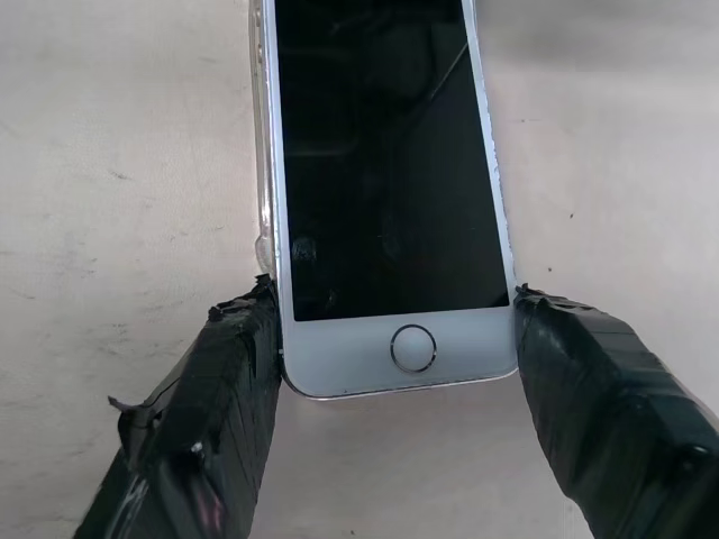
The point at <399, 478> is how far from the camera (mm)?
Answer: 102 millimeters
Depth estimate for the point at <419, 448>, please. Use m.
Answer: 0.103 meters
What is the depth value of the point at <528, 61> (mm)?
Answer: 126 millimeters
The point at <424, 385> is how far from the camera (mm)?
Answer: 94 millimeters
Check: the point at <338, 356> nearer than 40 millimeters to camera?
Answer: Nope
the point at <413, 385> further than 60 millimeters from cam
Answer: Yep
